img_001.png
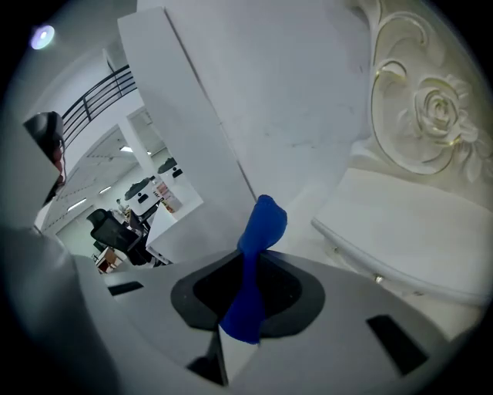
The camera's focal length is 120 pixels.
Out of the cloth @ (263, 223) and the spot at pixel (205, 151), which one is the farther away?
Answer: spot at pixel (205, 151)
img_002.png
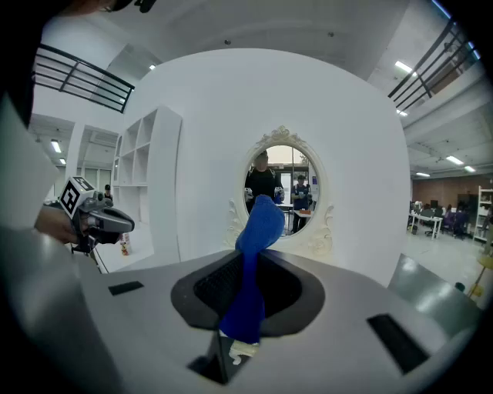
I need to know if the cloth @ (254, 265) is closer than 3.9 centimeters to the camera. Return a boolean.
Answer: False
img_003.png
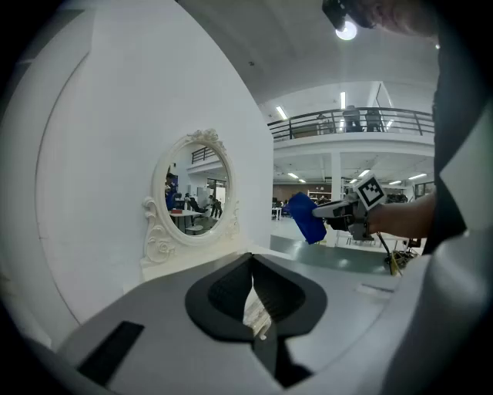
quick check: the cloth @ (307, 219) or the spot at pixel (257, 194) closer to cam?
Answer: cloth @ (307, 219)
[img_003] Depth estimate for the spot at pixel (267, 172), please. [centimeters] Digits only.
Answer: 137.7
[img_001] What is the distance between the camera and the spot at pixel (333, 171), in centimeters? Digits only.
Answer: 21.7
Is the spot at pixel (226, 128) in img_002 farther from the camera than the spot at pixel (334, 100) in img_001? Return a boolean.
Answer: True
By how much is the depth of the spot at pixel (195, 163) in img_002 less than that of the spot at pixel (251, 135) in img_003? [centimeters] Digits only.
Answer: 22.6
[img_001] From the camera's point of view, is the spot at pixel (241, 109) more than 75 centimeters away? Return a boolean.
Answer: False
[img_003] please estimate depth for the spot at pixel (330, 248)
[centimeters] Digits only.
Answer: 252.9
